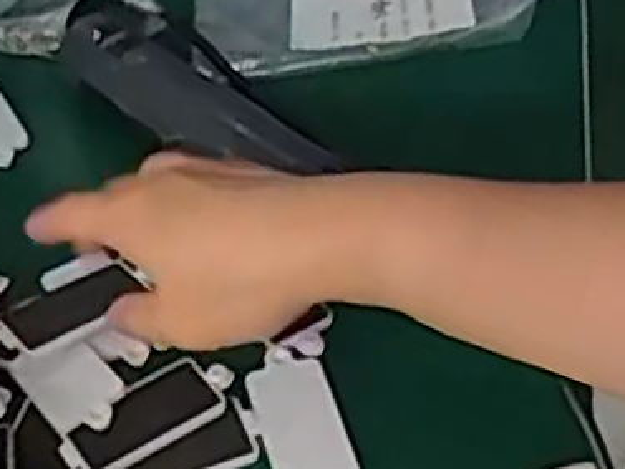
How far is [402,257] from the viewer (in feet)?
1.272

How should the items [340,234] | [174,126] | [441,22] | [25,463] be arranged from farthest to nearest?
1. [441,22]
2. [174,126]
3. [25,463]
4. [340,234]

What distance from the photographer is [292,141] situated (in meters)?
0.522

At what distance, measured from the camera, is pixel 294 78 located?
59.7 cm

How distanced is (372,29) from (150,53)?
122 mm

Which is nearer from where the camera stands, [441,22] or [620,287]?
[620,287]

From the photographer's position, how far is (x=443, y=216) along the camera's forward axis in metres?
0.384

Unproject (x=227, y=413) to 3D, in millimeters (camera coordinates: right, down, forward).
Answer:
(-33, 71, 444)

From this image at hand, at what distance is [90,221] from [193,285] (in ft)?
0.186

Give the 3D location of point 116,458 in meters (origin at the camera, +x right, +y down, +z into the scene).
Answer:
(-0.075, 0.086, 0.431)

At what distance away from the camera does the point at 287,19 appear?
2.040 ft

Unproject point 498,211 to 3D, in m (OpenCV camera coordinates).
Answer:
(0.064, -0.008, 0.384)

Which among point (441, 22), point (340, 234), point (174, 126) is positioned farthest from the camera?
point (441, 22)

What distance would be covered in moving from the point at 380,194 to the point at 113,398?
139 millimetres

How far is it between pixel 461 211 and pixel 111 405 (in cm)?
16.1

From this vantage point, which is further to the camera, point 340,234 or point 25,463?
point 25,463

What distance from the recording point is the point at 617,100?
1811mm

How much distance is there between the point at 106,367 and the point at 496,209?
175 mm

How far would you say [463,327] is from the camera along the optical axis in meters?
0.404

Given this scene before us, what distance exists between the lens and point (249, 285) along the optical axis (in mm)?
396

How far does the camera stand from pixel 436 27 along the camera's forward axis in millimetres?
596

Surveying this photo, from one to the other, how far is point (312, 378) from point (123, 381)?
7.7 cm
